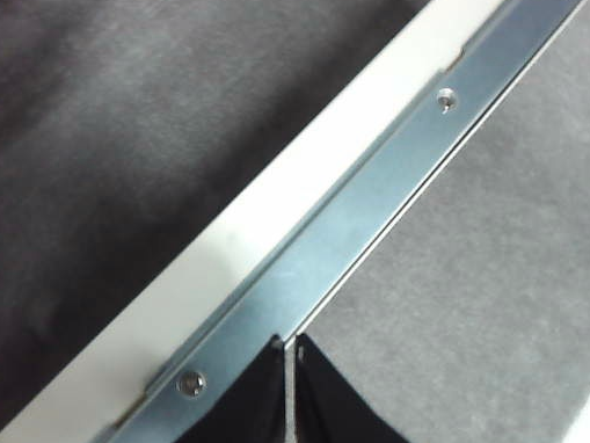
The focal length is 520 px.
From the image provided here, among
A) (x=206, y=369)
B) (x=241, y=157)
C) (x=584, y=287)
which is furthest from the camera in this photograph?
(x=584, y=287)

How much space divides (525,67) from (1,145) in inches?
7.32

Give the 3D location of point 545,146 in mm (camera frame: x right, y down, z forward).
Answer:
(116, -35, 246)

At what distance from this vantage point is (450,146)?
179mm

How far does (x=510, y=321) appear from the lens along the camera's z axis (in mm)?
225

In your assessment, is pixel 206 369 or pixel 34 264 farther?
pixel 34 264

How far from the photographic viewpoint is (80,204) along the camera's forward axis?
0.603 feet

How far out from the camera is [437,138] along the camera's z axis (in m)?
0.18

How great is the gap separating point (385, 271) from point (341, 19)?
4.30 inches

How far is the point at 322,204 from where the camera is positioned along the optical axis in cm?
16.5

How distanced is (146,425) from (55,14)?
0.15 meters

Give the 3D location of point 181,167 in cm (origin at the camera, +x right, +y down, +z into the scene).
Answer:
(-4.2, -2.0, 19.6)

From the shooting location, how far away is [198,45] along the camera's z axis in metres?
0.21

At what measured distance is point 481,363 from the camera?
218mm

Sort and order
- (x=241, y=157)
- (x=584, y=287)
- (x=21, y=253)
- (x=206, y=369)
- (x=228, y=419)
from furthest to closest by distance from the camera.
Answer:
(x=584, y=287), (x=241, y=157), (x=21, y=253), (x=206, y=369), (x=228, y=419)

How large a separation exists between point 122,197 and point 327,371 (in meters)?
0.12

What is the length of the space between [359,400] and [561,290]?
18.1 cm

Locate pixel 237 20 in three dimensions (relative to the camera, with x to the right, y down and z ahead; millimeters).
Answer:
(-23, -81, 213)

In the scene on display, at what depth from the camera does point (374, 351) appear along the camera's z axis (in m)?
0.21

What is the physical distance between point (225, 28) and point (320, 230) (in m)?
0.10

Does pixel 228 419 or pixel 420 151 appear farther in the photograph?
pixel 420 151

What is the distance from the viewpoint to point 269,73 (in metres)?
0.21

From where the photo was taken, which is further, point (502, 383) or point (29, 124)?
point (502, 383)
